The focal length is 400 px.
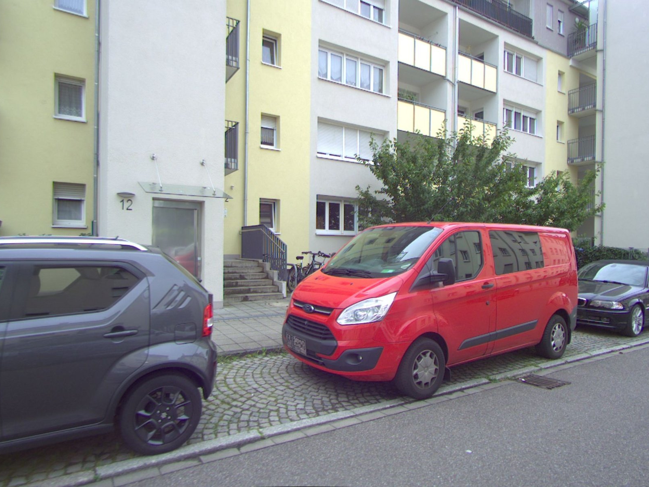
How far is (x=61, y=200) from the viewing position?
1062 cm

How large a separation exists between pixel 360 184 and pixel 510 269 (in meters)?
10.7

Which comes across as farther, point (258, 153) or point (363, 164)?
point (363, 164)

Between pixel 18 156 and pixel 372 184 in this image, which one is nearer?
pixel 18 156

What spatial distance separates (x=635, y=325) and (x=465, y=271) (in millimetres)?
5962

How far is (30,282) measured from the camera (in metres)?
3.21

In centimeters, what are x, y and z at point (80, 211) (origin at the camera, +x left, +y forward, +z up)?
(670, 1069, 84)

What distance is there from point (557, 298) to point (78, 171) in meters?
11.3

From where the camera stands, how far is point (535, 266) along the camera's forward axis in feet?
19.2

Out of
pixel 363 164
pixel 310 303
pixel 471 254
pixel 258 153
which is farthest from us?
pixel 363 164

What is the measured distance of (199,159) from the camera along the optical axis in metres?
8.28

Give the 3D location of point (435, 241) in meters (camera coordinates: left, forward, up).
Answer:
(-1.30, 4.79, 0.03)

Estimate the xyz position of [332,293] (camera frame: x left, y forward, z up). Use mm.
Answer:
(-77, 4408, -527)

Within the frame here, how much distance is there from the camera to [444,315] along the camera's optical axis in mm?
4638

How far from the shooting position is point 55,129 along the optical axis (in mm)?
10199

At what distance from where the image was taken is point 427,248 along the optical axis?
15.3 ft

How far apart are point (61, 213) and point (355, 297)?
32.4 feet

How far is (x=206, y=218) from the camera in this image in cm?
839

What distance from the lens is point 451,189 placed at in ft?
38.8

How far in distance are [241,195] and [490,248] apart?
9.19 metres

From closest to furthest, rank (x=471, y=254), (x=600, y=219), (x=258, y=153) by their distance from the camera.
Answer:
(x=471, y=254) → (x=258, y=153) → (x=600, y=219)

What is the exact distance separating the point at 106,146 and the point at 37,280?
4.86m

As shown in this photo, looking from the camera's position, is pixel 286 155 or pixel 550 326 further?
pixel 286 155
